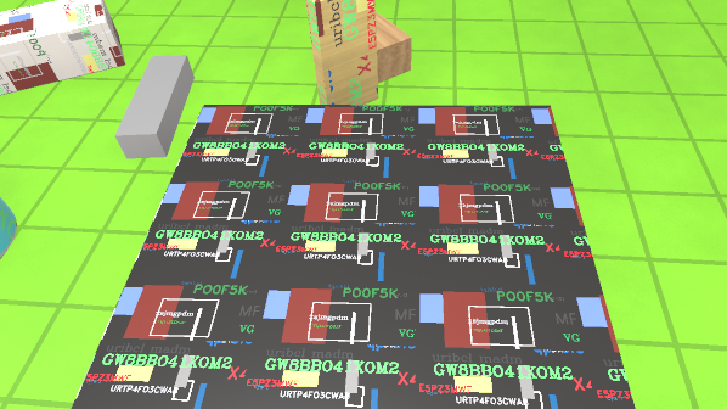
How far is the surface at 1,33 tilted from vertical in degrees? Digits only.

90

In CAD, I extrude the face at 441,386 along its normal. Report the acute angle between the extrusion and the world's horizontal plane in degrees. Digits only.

90

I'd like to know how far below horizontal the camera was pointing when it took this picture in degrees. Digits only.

46

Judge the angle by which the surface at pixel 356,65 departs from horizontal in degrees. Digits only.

90

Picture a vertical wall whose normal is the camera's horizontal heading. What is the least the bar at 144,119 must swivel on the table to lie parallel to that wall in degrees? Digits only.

89

